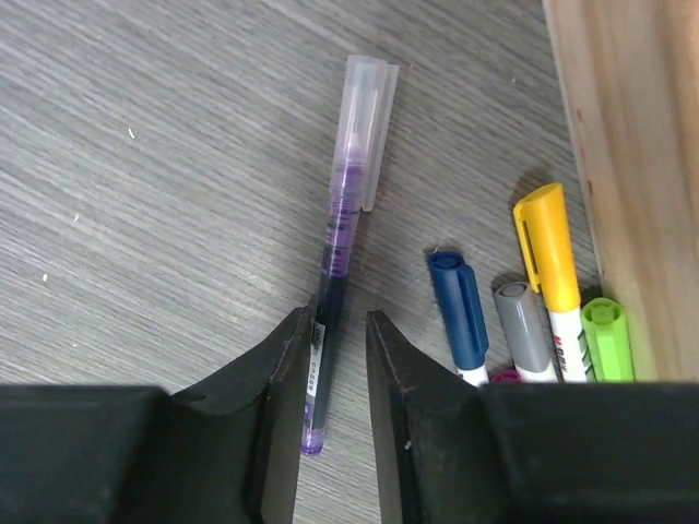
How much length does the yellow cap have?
1.6 inches
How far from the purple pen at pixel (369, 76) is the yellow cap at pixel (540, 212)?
2.5 inches
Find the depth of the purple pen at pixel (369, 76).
4.7 inches
